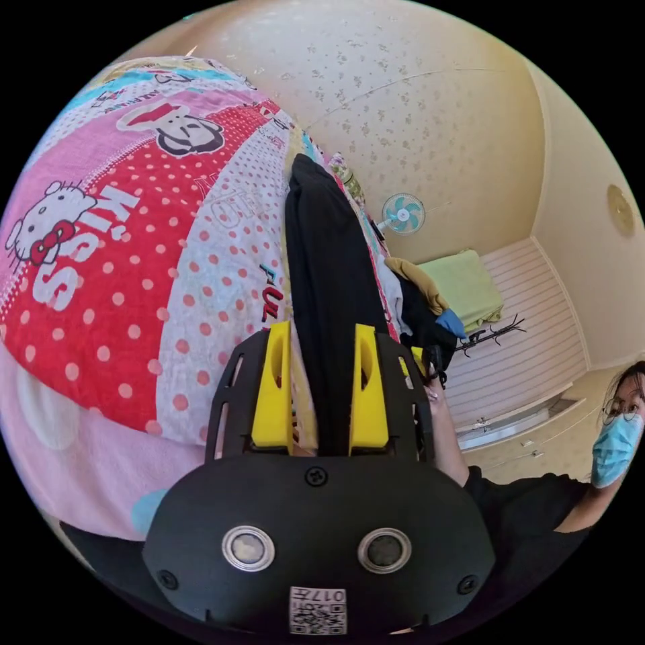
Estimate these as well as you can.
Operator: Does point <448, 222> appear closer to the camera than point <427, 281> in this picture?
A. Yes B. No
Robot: B
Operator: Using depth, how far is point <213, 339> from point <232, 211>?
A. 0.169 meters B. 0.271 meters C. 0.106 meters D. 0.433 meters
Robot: A
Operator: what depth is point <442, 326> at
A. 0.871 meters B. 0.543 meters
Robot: A
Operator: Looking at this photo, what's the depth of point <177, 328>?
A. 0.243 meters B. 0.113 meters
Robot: B
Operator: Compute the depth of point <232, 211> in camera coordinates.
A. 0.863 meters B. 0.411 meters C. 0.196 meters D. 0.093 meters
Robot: C
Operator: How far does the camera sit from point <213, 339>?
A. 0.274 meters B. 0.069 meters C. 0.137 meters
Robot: C
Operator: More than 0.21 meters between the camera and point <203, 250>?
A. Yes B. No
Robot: B
